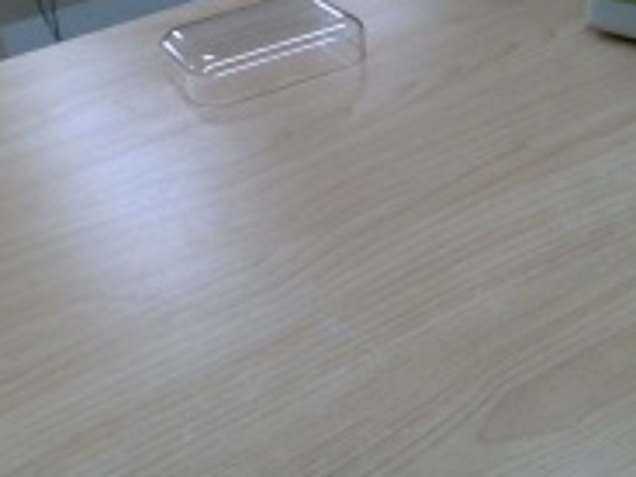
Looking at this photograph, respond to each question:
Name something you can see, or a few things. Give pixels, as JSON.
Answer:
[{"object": "clear plastic lid", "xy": [264, 46]}]

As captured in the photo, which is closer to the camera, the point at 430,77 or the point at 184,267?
the point at 184,267

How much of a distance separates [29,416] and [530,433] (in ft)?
0.635

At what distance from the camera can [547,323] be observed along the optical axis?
0.327m

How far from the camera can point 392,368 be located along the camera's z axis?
1.027 feet

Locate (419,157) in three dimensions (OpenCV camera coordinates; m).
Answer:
(0.055, -0.046, 0.431)

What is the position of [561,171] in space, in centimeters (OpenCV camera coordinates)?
(12.4, -3.6, 41.1)

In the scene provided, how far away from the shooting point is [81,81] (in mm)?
552

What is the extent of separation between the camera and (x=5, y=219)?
41.6cm

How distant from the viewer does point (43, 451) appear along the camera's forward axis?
289mm

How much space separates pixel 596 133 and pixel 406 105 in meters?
0.109

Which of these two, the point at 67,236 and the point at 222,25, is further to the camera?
the point at 222,25

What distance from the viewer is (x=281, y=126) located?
1.548ft

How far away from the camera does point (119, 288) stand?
1.188 ft

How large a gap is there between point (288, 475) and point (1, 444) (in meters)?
0.116

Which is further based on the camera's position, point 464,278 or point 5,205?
point 5,205

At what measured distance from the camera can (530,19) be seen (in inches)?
22.01

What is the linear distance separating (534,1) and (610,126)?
180 millimetres
